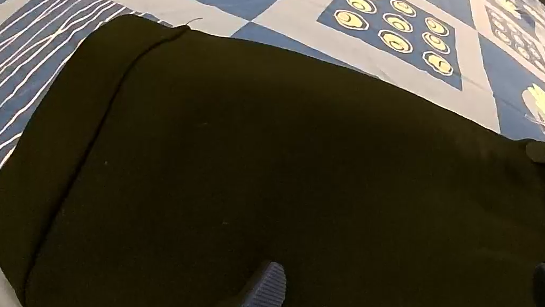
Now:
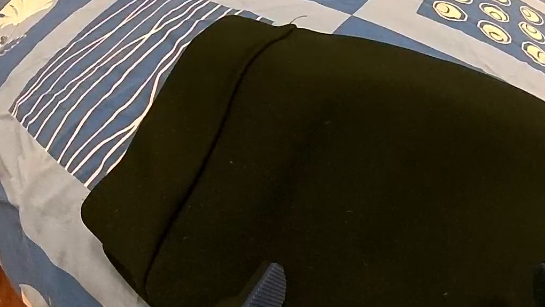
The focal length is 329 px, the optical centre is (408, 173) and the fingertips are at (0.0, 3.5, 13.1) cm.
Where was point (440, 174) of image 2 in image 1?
[322, 180]
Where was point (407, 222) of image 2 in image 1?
[287, 231]
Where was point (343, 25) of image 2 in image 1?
[240, 31]
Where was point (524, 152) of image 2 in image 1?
[416, 158]
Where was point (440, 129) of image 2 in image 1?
[324, 134]
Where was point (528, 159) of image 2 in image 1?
[419, 164]
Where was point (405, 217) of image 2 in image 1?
[285, 226]
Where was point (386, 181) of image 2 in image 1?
[264, 188]
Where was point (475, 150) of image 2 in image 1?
[361, 156]
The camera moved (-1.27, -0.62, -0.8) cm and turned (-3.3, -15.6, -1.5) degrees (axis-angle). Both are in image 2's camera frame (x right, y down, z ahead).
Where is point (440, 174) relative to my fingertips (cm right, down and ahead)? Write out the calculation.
Match in image 1: (322, 180)
Lens distortion: small
Without the rotation = (322, 180) rotated by (3.3, 15.6, 1.5) degrees = (414, 160)
Parallax in x = 414 − 440 = -26 px
Pixels from centre = 414 − 408 = 6 px
Depth = (focal length × move right − pixels from centre × move ahead) ÷ parallax = (329 × (-1.27) − 6 × (-0.8)) ÷ (-26) = (-417.83 − (-4.8)) ÷ (-26) = -413.03 ÷ (-26) = 15.9 cm
Right of the camera = (x − centre x) × depth ÷ focal length = (440 − 408) × 15.9 ÷ 329 = 1.5 cm
Down from the camera = (y − centre y) × depth ÷ focal length = (174 − 173) × 15.9 ÷ 329 = 0.0 cm
From the fingertips = (right, down, depth) − fingertips = (1.5, 0.0, 15.9) − (0.0, 3.5, 13.1) = (1.5, -3.5, 2.8) cm
Between the fingers? no
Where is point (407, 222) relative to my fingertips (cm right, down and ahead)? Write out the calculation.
Match in image 1: (287, 231)
Lens distortion: too large to triangulate
Depth by eye ≈ 14.1 cm
Right of the camera = (x − centre x) × depth ÷ focal length = (407 − 408) × 14.1 ÷ 329 = 0.0 cm
Down from the camera = (y − centre y) × depth ÷ focal length = (222 − 173) × 14.1 ÷ 329 = 2.1 cm
From the fingertips = (right, down, depth) − fingertips = (0.0, 2.1, 14.1) − (0.0, 3.5, 13.1) = (0.0, -1.4, 1.0) cm
Between the fingers? maybe
